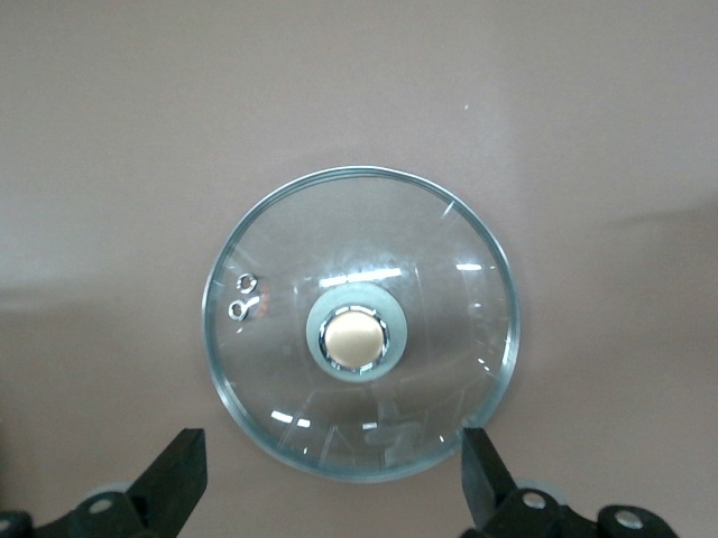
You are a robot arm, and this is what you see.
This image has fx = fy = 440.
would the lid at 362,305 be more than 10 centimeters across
yep
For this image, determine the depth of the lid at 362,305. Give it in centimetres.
The lid at 362,305 sits 29.3 centimeters from the camera.
